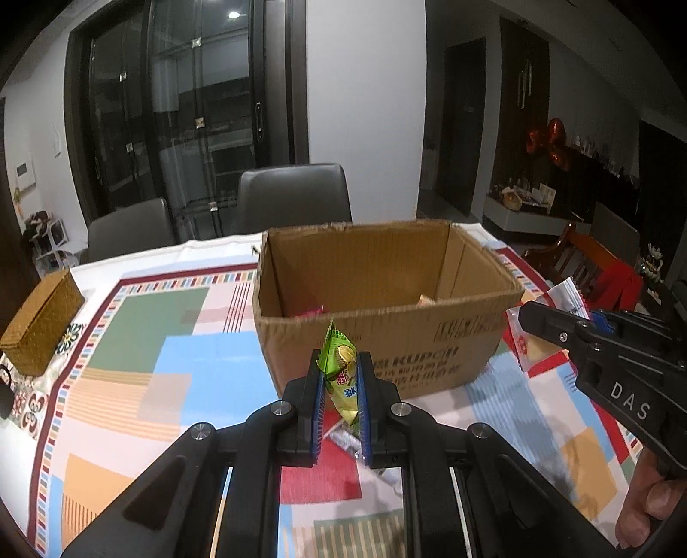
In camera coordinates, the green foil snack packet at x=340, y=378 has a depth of 102 millimeters.
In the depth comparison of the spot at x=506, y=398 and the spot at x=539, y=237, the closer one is the spot at x=506, y=398.
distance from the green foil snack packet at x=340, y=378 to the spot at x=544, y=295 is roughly 128 millimeters
